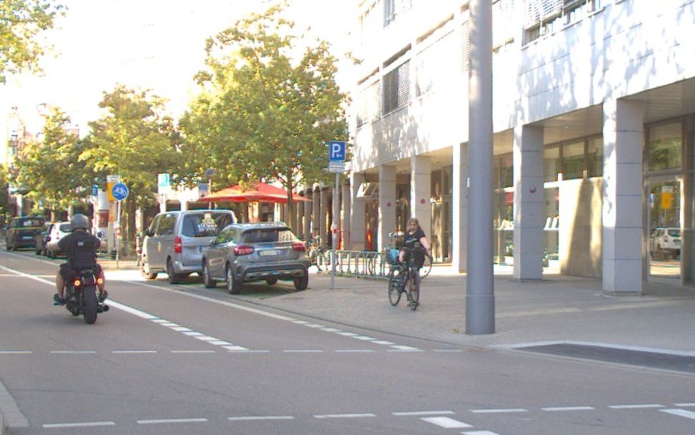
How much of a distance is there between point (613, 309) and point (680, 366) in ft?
19.0

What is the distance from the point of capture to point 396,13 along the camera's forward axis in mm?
42701

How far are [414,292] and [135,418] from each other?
1342 cm

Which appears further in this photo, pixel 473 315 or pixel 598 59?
pixel 598 59

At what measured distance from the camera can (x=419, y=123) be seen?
128 ft

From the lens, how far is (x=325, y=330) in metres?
14.5

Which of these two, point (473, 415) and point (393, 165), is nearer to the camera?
point (473, 415)

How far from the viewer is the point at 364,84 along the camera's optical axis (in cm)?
5051

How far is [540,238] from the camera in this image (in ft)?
114

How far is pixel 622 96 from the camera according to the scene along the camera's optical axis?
22274 millimetres

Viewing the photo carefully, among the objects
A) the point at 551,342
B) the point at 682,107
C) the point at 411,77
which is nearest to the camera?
the point at 551,342

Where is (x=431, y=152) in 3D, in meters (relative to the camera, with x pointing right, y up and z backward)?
(3.42, 2.50, -46.67)

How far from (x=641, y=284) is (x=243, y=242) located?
9.19 m

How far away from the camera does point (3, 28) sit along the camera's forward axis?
45593mm

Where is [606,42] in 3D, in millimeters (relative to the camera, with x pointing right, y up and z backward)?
(5141, 3322, -22691)

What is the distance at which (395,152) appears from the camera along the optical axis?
46.4m

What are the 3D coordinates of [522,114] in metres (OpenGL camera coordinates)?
(4.31, 2.43, -28.23)

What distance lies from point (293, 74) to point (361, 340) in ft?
103

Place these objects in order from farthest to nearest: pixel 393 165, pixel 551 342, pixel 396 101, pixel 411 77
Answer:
pixel 393 165 > pixel 396 101 > pixel 411 77 > pixel 551 342

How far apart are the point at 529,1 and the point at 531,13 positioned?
0.30 metres

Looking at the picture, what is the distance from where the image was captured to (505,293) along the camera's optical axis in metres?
20.1

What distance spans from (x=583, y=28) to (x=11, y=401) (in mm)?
17931
